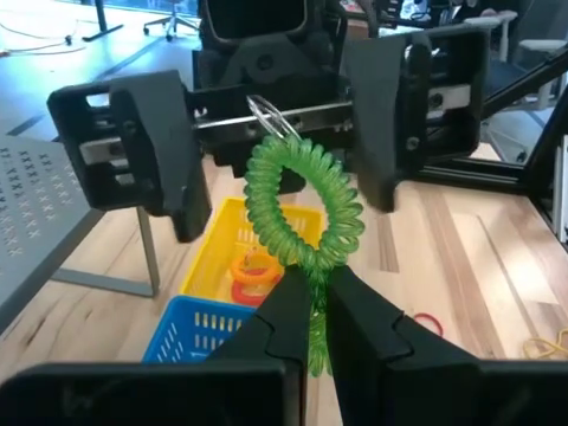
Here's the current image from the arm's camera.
1. Work out which of the point at [472, 318] and the point at [46, 59] is closer to the camera.
The point at [472, 318].
2. What's farther from the viewpoint: the point at [370, 113] or the point at [1, 18]?
The point at [1, 18].
3. So how far away from us is the point at [104, 262] in this picture?
16.3 inches.
4. is the point at [470, 245] behind the point at [514, 349] depth-wise
Yes.
5. Roughly how far is the point at [46, 59] from the point at [470, 245] in the actual scene?
154.8 inches.
